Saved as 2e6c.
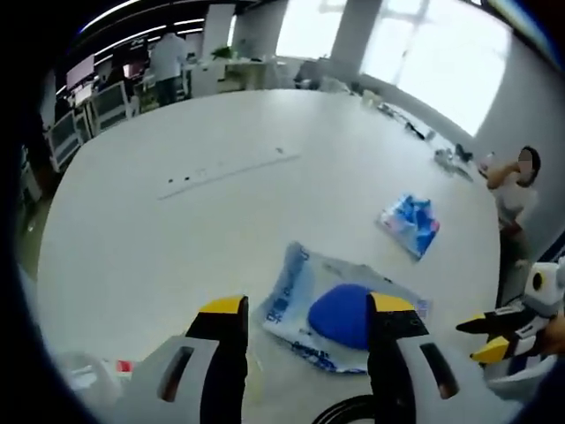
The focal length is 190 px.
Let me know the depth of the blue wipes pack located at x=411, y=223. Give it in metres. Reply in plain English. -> I'd estimate 0.271 m.
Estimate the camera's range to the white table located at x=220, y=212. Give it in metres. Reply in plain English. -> About 0.254 m from the camera.
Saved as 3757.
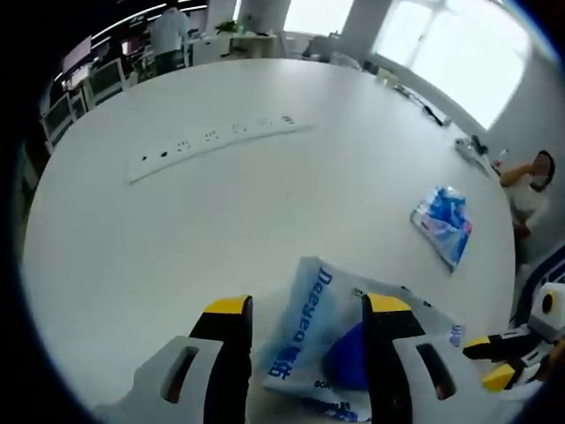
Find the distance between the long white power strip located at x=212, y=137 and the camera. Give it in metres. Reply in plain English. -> Roughly 0.224 m.
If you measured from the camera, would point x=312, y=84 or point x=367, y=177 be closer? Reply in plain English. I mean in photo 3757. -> Going with point x=367, y=177.
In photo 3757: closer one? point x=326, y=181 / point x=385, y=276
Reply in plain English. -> That would be point x=385, y=276.
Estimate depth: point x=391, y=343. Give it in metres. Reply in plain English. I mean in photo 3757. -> About 0.059 m from the camera.
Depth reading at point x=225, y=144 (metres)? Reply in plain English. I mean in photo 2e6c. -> About 0.371 m from the camera.
